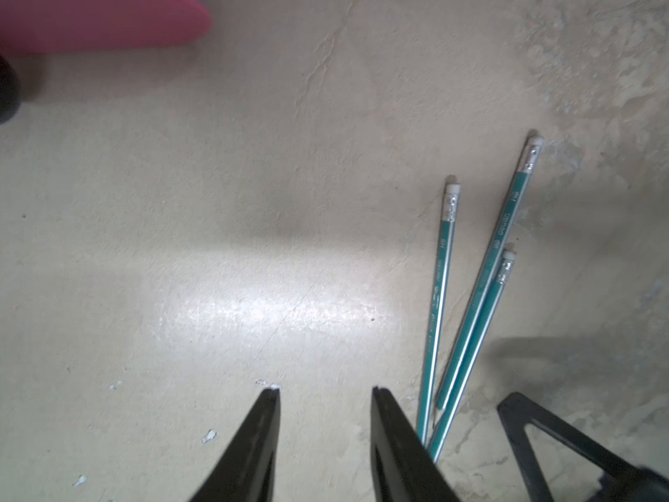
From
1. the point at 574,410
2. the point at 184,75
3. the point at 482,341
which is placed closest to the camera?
the point at 184,75

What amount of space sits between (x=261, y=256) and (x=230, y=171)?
0.141ft

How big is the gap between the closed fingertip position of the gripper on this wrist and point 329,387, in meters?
0.087

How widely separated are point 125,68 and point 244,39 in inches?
2.06

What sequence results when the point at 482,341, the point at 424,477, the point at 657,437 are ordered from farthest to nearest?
1. the point at 657,437
2. the point at 482,341
3. the point at 424,477

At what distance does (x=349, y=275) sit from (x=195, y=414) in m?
0.121

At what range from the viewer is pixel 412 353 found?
17.9 centimetres

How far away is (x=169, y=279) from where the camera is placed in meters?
0.145

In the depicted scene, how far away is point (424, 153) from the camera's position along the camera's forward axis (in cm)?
14.7

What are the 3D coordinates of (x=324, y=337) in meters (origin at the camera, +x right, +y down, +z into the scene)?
(-0.006, 0.048, 0.167)

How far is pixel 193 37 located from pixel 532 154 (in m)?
0.175

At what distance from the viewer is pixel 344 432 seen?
0.188m

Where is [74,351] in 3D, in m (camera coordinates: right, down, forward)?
(-0.138, 0.050, 0.147)

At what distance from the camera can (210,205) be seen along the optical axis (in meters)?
0.138

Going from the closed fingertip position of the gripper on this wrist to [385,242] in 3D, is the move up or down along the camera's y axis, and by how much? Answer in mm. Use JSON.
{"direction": "up", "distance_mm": 53}

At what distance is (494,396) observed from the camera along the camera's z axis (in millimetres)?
199

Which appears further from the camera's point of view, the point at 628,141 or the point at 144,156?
the point at 628,141

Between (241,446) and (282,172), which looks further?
(282,172)

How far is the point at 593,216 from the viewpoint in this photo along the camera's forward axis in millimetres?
173

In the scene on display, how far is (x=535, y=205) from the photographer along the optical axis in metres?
0.165

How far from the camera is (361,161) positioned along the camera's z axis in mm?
143

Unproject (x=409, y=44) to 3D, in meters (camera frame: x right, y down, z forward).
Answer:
(0.036, -0.092, 0.132)

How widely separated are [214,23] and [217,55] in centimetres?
1.1

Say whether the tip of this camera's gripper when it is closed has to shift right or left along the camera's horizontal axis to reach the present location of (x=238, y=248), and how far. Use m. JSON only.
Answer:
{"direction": "left", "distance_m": 0.049}

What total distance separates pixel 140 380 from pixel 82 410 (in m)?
0.036

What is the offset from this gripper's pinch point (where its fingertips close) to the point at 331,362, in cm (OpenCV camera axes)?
(-0.1, 1.5, 7.6)

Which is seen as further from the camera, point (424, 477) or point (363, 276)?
point (363, 276)
